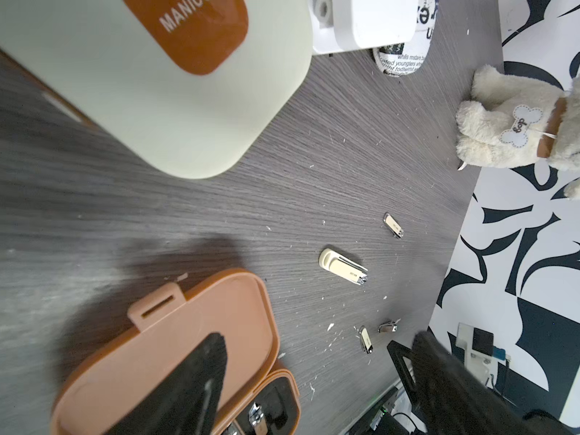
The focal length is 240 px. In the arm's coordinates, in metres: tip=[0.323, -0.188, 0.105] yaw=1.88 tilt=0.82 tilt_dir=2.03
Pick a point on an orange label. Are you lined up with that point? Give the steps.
Orange label: pixel (197, 29)
Spot straight below the gripper: (211, 260)
Offset right in the picture ≈ -0.004 m
Offset up in the picture ≈ 0.109 m
Picture right, in the arm's axes = (cos(yaw), sin(yaw)) = (cos(1.88), sin(1.88)) = (-0.304, 0.953)
Picture up, in the arm's axes = (-sin(yaw), cos(yaw)) = (-0.953, -0.304)
Move = offset right × picture right + offset up × picture up = -0.004 × (-0.304, 0.953) + 0.109 × (-0.953, -0.304) = (-0.103, -0.037) m
New position = tip + move = (0.323, -0.188) + (-0.103, -0.037) = (0.220, -0.225) m
Length of the move = √((-0.103)² + (-0.037)²) = 0.109 m
Lined up (within 0.02 m)? 0.109 ≥ 0.02, so no
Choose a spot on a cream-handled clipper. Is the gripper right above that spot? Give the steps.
Cream-handled clipper: pixel (333, 261)
Spot straight below the gripper: (211, 260)
Offset right in the picture ≈ 0.109 m
Offset up in the picture ≈ -0.045 m
Picture right, in the arm's axes = (cos(yaw), sin(yaw)) = (cos(1.88), sin(1.88)) = (-0.304, 0.953)
Picture up, in the arm's axes = (-sin(yaw), cos(yaw)) = (-0.953, -0.304)
Move = offset right × picture right + offset up × picture up = 0.109 × (-0.304, 0.953) + (-0.045) × (-0.953, -0.304) = (0.010, 0.118) m
New position = tip + move = (0.323, -0.188) + (0.010, 0.118) = (0.333, -0.070) m
Length of the move = √(0.010² + 0.118²) = 0.118 m
Lined up (within 0.02 m)? 0.118 ≥ 0.02, so no
